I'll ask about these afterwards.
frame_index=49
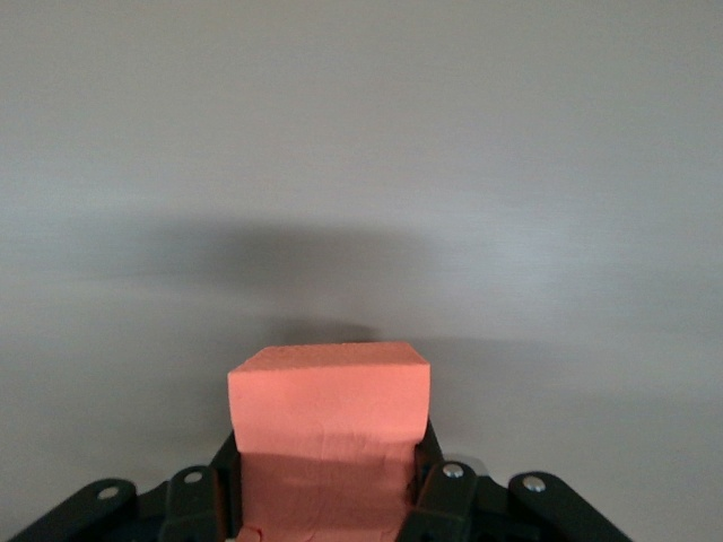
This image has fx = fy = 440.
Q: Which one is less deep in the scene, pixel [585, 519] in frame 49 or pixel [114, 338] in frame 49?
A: pixel [585, 519] in frame 49
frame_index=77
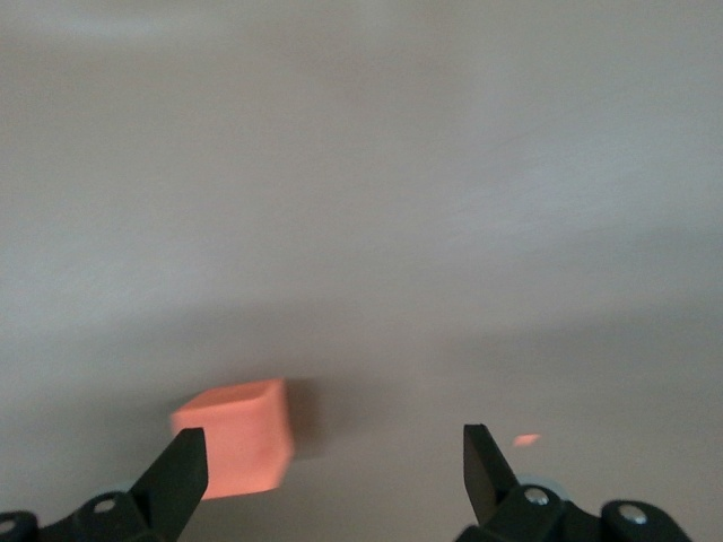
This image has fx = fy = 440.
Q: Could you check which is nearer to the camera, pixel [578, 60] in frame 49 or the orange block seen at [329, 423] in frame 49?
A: orange block seen at [329, 423] in frame 49
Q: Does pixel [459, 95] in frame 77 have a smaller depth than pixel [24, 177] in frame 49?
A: No.
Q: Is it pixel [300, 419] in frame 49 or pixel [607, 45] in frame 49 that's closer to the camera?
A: pixel [300, 419] in frame 49
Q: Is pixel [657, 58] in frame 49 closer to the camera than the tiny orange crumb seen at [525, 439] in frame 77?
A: Yes.
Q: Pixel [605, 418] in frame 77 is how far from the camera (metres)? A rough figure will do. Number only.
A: 0.34
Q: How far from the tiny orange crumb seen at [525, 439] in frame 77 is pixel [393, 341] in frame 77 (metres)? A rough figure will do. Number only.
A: 0.13
